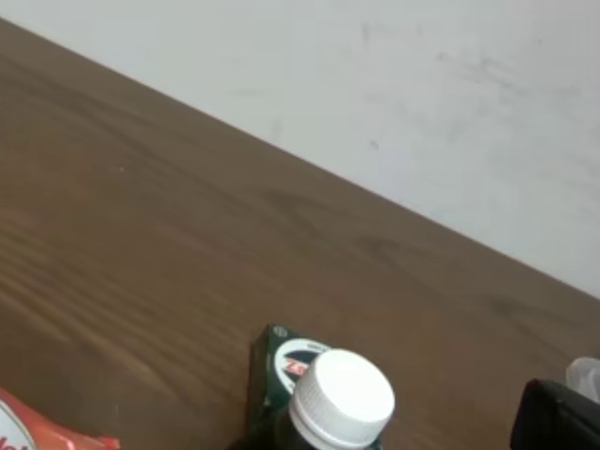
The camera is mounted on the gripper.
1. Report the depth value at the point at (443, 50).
The range from the camera to the point at (443, 50) is 56.6 centimetres.
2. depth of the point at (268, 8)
Measured from the camera, the point at (268, 8) is 56.7 centimetres away.
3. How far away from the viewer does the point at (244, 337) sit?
The distance from the camera to the point at (244, 337) is 38.6 centimetres.
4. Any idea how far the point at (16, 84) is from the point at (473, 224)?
Straight-line distance, the point at (16, 84) to the point at (473, 224): 43.1 centimetres.
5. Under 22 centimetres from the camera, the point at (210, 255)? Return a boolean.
False
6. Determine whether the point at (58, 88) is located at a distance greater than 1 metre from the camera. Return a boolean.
False
